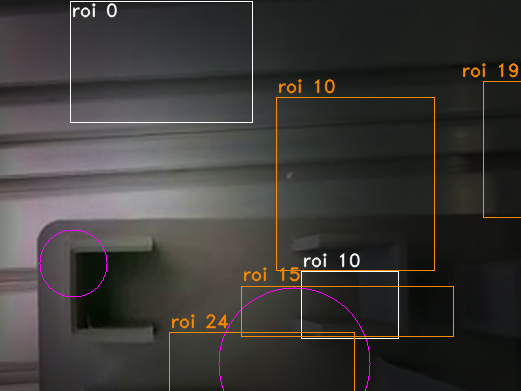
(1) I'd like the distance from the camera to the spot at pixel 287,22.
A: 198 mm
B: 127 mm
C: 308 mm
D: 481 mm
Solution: C
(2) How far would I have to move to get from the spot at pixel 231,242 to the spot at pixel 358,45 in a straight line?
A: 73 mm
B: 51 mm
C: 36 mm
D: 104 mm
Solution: D
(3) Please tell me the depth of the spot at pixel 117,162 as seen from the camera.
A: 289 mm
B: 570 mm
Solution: A
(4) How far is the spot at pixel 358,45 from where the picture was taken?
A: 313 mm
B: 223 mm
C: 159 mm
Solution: A
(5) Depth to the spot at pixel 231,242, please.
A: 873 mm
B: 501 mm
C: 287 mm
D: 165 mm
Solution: C
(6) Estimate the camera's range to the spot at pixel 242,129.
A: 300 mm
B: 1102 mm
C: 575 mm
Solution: A
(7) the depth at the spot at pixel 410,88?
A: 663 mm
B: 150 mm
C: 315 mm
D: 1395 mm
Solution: C
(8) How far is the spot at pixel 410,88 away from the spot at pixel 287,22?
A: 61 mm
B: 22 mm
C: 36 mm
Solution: A
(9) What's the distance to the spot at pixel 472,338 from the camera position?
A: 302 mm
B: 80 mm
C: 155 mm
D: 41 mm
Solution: A
